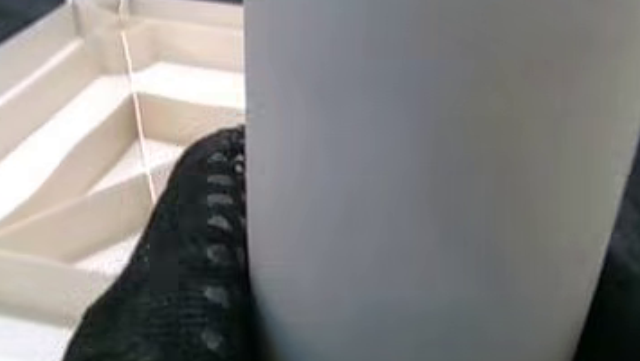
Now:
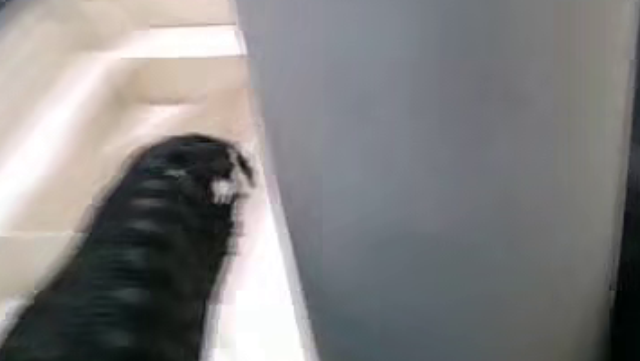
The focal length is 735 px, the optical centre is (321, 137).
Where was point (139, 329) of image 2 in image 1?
on the gripper
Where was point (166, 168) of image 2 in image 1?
on the gripper
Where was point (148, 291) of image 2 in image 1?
on the gripper
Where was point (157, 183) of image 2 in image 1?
on the gripper
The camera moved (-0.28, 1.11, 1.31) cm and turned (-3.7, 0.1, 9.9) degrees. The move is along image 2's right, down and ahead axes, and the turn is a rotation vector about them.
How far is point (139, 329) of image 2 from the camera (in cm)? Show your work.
In image 1: it moves with the camera, so can't triangulate
Depth ≈ 6.5 cm
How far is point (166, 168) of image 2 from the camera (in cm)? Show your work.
In image 1: it moves with the camera, so can't triangulate
Depth ≈ 8.5 cm
